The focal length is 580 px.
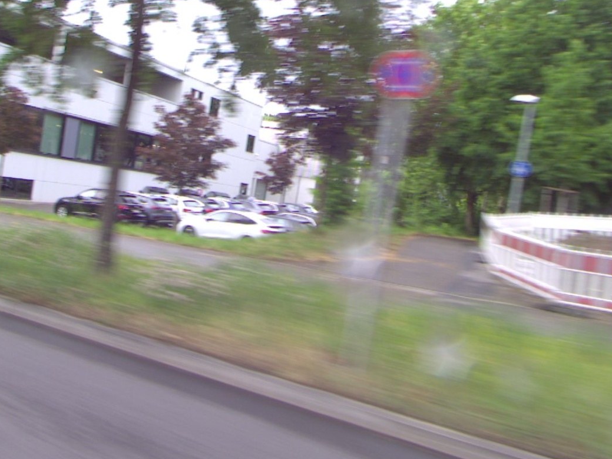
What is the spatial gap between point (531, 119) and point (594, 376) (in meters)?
18.5

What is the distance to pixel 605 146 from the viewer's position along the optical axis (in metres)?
17.9

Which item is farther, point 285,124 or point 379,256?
point 285,124

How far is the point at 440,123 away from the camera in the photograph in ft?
79.1

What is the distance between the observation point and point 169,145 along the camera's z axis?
25661mm

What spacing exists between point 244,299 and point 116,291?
5.05 ft

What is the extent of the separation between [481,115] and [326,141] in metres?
8.98

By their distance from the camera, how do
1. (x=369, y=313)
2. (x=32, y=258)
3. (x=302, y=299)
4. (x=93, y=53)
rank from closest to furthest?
(x=302, y=299)
(x=369, y=313)
(x=32, y=258)
(x=93, y=53)

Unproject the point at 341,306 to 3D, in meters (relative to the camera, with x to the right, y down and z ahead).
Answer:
(0.38, 0.83, 6.62)

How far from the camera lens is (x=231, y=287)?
256 inches

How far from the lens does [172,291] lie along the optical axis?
6.28 metres

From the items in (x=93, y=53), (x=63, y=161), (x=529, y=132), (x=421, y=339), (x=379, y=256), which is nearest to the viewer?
(x=421, y=339)

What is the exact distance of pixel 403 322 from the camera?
23.1ft

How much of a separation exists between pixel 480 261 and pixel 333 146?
467 cm

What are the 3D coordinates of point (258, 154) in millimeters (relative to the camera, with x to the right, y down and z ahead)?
(-5239, -7972, 63644)

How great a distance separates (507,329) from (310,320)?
2.25m

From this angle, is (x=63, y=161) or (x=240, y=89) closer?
(x=240, y=89)

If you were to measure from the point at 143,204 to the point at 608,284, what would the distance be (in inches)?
822

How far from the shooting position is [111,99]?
36799 mm

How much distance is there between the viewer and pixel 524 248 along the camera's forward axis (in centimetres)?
1148

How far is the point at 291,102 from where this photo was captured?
46.6 feet

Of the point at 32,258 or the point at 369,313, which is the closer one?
the point at 369,313

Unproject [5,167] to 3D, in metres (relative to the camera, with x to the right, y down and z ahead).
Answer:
(-16.53, -3.28, 30.54)
